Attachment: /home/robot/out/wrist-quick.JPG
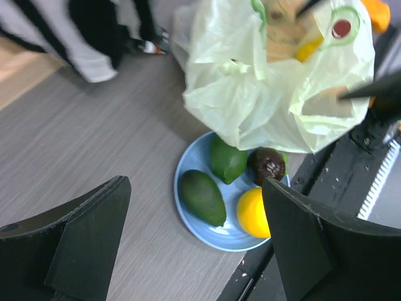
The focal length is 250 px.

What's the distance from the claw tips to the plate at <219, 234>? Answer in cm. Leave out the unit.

27.4

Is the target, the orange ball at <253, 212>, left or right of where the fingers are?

right

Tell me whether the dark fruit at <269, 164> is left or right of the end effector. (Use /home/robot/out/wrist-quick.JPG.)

right

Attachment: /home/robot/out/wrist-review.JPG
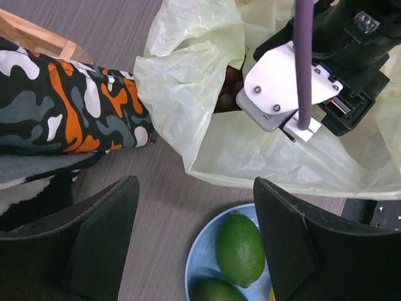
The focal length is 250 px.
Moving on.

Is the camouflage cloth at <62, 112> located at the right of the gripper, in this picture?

no

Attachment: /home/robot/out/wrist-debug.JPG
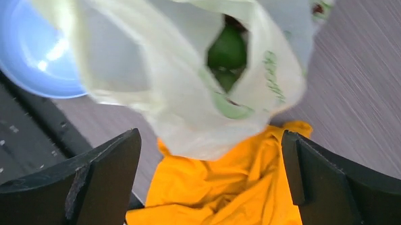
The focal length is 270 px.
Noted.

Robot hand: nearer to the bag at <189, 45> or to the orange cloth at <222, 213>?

bag

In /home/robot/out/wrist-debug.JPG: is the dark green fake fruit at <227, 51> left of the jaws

no

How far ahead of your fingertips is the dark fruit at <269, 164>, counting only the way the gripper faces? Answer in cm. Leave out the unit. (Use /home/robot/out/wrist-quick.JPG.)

14.8

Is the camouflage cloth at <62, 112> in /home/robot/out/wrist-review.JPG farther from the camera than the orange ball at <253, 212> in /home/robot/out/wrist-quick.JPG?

no

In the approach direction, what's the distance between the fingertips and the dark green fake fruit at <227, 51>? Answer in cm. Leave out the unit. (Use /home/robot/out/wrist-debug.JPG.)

21.3

